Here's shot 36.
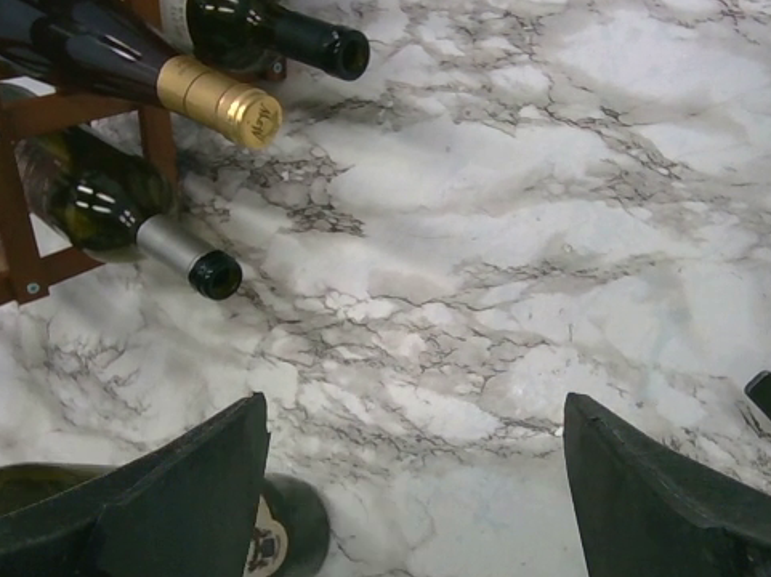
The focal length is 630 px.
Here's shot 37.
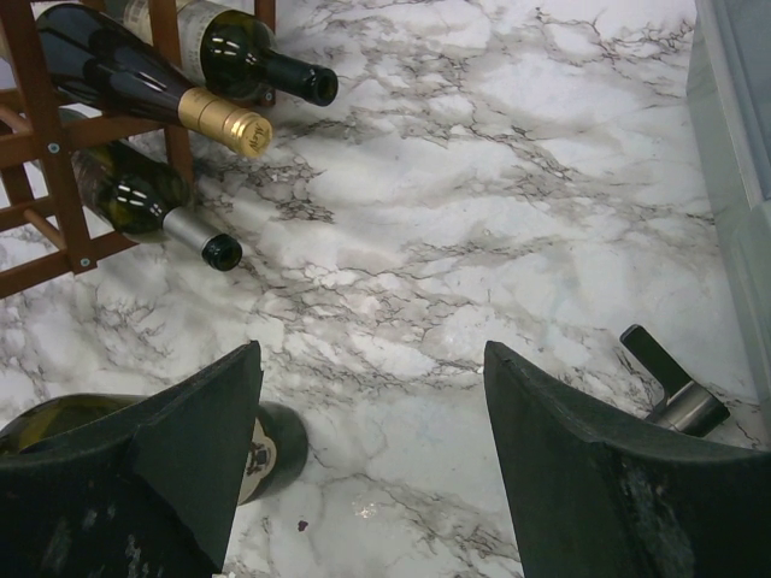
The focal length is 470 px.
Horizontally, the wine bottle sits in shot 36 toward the left.
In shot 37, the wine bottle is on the left.
